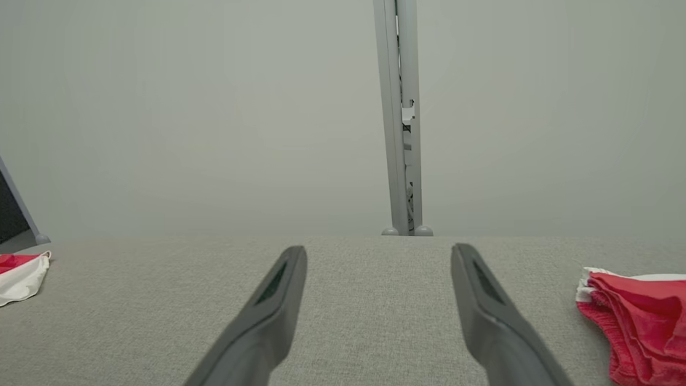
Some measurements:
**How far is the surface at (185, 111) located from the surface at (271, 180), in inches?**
8.8 in

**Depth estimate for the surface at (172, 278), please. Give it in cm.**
Somewhere near 41.2 cm.

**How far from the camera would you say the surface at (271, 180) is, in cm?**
I'd estimate 77.2 cm.

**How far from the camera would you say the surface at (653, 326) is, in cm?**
Roughly 19.6 cm from the viewpoint.

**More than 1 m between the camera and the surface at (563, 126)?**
No

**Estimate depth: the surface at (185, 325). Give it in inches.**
Around 12.8 in.

